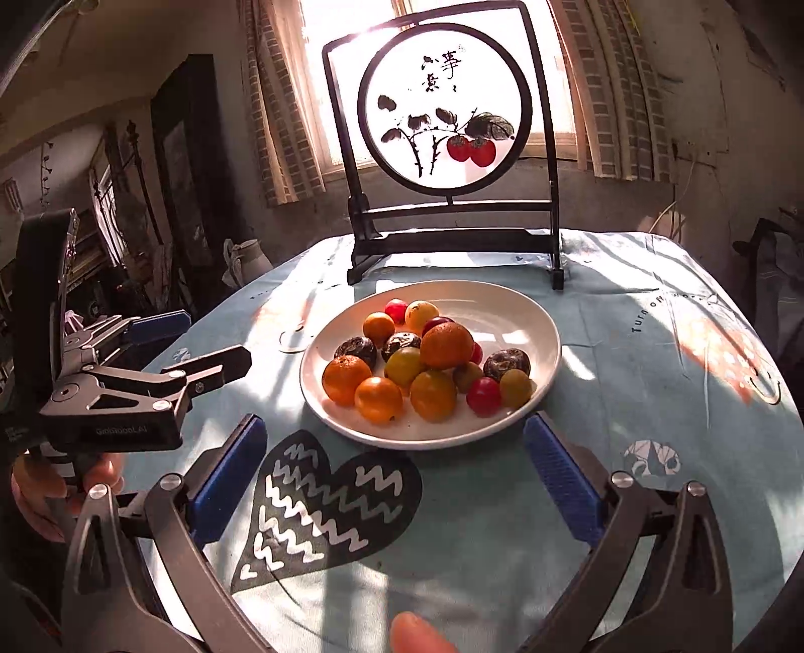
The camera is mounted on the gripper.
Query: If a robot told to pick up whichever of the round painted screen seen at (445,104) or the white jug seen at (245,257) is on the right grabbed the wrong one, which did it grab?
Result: the white jug
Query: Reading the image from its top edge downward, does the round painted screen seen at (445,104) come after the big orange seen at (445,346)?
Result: no
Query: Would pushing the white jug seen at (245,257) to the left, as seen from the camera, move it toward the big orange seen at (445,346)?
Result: no
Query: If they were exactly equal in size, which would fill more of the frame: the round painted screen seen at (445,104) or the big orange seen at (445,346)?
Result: the big orange
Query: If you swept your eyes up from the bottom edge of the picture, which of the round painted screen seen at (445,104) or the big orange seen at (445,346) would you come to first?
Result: the big orange
